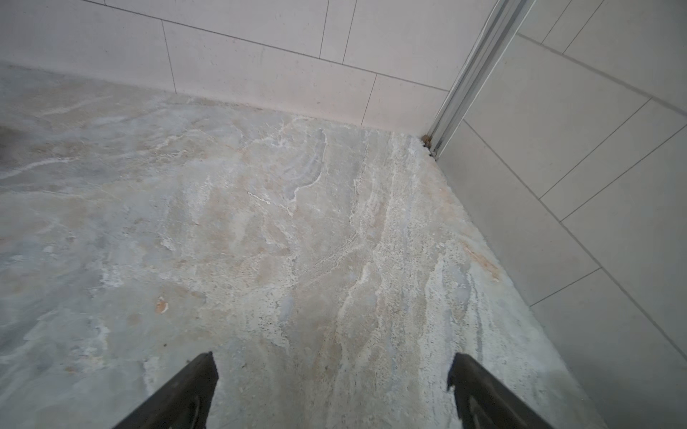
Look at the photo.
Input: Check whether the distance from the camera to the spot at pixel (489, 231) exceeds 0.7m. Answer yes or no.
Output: No.
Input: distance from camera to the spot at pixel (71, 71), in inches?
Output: 13.4in.
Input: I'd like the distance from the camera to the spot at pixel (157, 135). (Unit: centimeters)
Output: 28.4cm.
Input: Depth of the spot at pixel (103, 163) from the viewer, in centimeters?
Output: 23.9cm.
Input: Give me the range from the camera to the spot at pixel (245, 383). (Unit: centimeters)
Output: 15.5cm.
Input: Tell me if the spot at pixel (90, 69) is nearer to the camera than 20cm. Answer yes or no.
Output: No.
